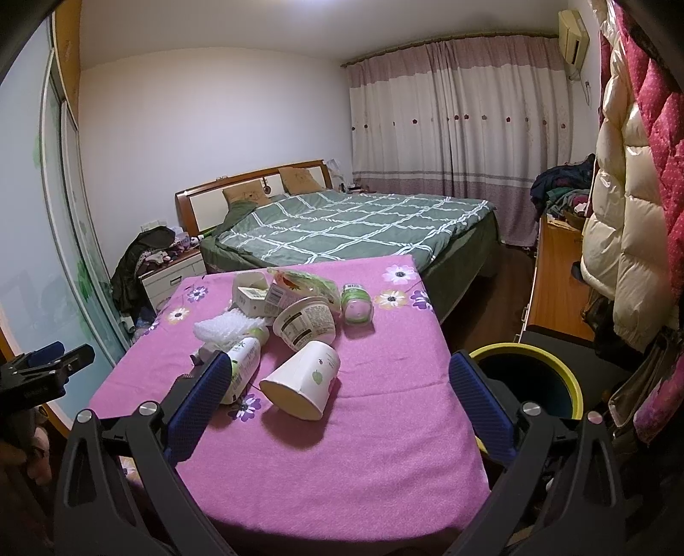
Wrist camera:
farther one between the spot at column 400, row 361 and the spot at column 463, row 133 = The spot at column 463, row 133
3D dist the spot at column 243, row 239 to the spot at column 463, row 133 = 2.60 m
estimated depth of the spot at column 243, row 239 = 1.77 m
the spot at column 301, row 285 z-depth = 0.40 m
